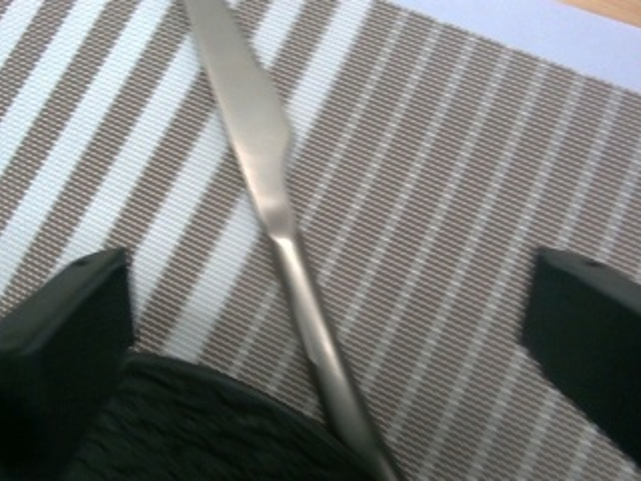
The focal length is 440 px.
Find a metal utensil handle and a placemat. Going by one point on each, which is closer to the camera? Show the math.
Metal utensil handle: pixel (347, 409), depth ≈ 12.8 cm
Placemat: pixel (47, 153), depth ≈ 15.0 cm
Compare the depths: 12.8 < 15.0
Closer to the camera: metal utensil handle
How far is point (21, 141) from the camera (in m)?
0.151
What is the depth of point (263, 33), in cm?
15.4
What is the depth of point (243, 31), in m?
0.155
